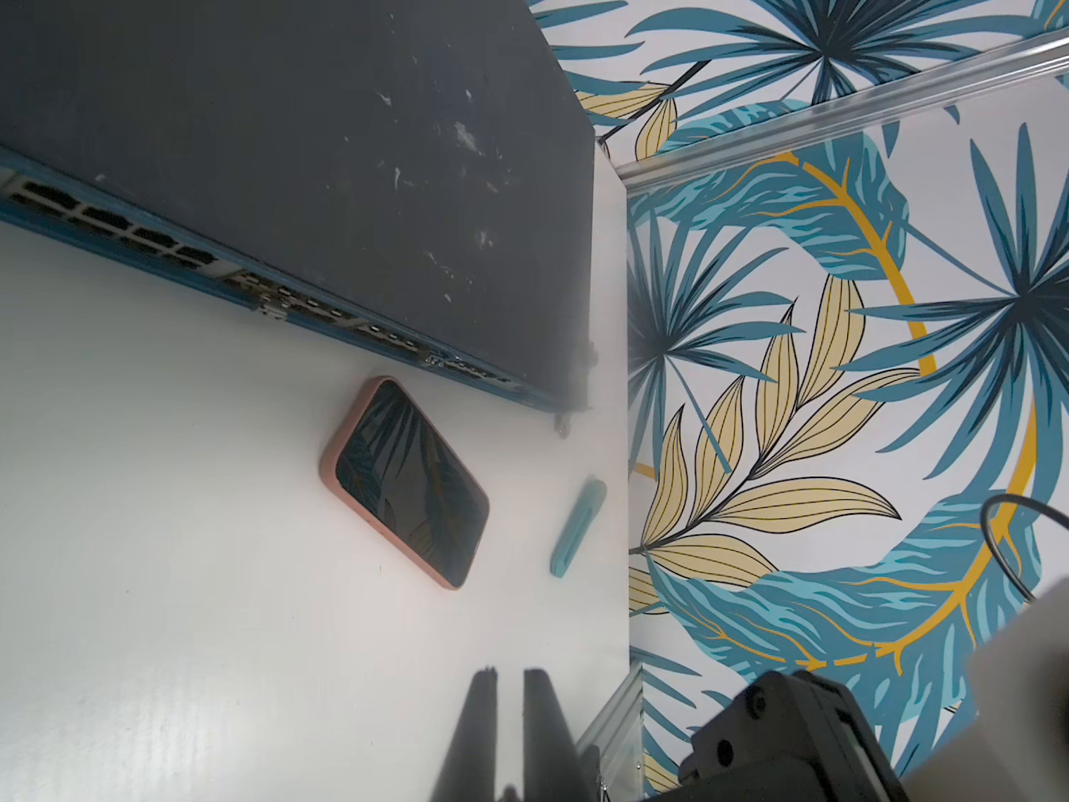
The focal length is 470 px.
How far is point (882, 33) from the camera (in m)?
0.535
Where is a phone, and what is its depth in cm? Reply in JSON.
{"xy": [406, 481], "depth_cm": 29.7}
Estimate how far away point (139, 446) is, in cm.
18.5
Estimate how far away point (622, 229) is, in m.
0.726
